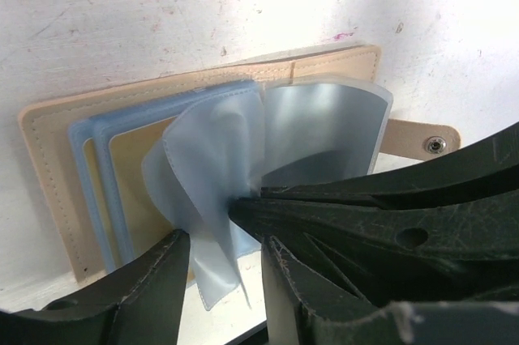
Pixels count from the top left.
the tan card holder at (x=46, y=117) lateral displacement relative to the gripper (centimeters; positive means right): -5.3
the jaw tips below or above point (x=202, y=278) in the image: above
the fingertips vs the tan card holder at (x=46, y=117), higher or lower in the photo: lower
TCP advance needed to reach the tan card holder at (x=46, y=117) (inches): 0.2
